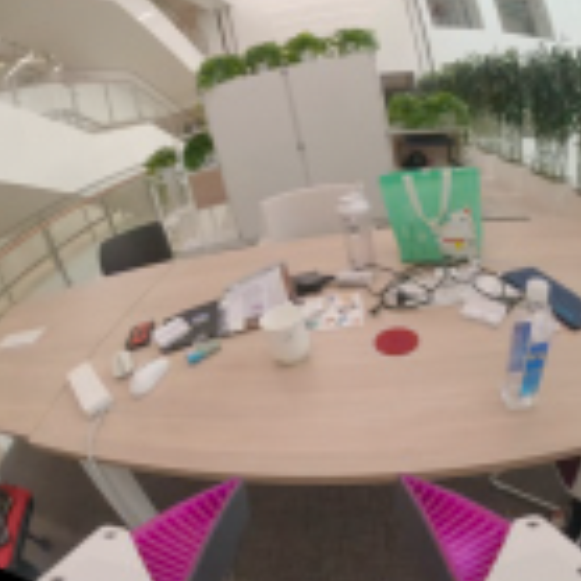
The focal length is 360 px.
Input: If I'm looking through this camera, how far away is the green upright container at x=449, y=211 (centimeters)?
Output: 88.9
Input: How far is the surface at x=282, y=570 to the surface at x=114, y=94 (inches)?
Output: 241.2
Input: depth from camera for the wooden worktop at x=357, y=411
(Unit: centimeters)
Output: 56.6
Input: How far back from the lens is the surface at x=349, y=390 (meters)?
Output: 0.614
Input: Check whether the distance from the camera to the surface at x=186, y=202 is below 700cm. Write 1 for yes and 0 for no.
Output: 1
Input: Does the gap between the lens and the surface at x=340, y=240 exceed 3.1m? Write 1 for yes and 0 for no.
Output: 0
